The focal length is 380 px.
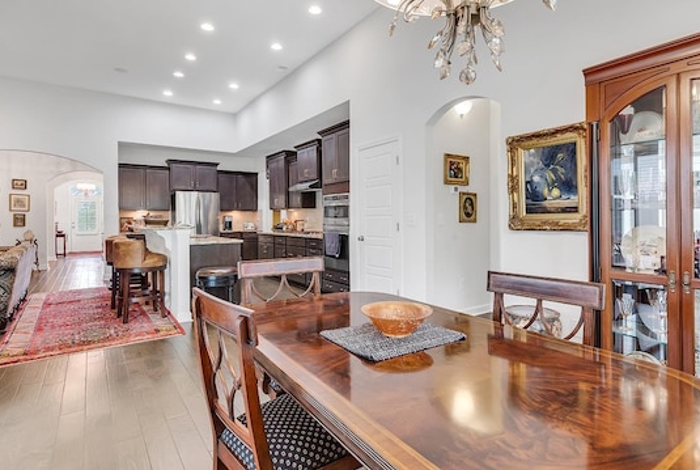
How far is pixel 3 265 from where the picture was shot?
13.3ft

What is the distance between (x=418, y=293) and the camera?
160 inches

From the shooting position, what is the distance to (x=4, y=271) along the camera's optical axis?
13.5 feet

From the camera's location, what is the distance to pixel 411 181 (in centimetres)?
407

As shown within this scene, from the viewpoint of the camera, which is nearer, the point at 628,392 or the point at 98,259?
the point at 628,392

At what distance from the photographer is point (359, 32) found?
4.67 m

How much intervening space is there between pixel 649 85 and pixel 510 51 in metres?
1.18

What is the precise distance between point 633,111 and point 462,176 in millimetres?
2252

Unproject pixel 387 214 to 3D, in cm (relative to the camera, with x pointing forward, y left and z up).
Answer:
(441, -45, 25)

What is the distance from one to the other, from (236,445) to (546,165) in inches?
100

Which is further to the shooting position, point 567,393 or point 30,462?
point 30,462

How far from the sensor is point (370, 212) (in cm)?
467

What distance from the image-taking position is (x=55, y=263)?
34.0 ft

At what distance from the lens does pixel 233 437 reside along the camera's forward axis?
54.2 inches

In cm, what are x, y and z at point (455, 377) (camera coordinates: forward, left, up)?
(111, -31, -41)

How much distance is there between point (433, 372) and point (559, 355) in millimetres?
473

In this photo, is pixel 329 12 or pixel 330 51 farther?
pixel 330 51

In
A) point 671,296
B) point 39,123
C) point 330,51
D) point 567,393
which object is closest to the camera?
point 567,393

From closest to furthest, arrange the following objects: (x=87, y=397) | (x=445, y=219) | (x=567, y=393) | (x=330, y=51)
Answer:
(x=567, y=393) → (x=87, y=397) → (x=445, y=219) → (x=330, y=51)

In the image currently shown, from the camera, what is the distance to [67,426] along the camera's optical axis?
2342 millimetres

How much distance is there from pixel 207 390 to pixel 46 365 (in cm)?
280

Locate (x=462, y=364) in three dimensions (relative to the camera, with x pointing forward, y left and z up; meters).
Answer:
(1.21, -0.36, -0.40)

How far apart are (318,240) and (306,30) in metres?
3.11
